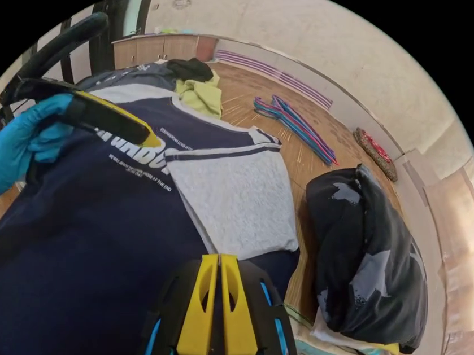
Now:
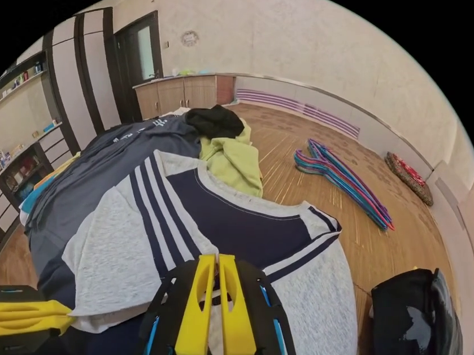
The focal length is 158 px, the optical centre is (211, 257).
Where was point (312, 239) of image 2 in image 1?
[255, 143]
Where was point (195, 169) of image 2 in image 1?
[170, 97]
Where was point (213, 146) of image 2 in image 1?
[186, 86]
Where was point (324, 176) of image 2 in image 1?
[278, 120]
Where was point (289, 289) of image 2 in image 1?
[234, 164]
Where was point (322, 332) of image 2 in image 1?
[261, 190]
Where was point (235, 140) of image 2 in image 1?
[205, 83]
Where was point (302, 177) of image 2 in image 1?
[258, 116]
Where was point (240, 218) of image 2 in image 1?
[201, 124]
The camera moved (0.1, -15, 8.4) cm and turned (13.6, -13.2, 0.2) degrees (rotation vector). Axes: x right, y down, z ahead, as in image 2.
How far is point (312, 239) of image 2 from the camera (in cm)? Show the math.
In image 1: (255, 143)
Lens distortion: too large to triangulate
Depth by eye ~ 23.1 cm
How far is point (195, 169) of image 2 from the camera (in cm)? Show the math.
In image 1: (170, 97)
Lens distortion: too large to triangulate
Depth by eye ~ 29.3 cm
